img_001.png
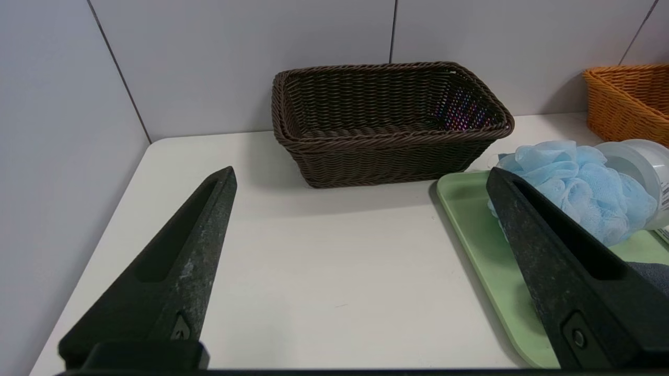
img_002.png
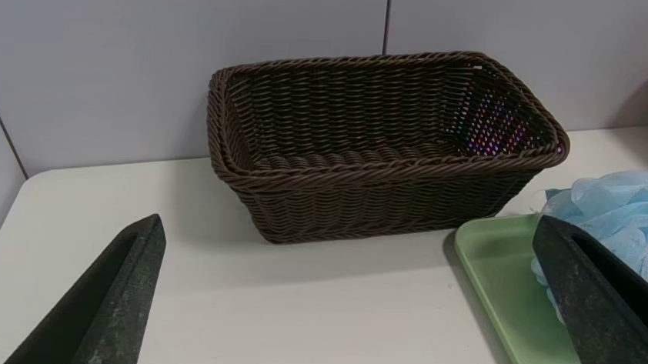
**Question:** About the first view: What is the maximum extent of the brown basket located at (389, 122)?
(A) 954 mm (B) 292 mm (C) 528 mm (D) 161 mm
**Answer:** B

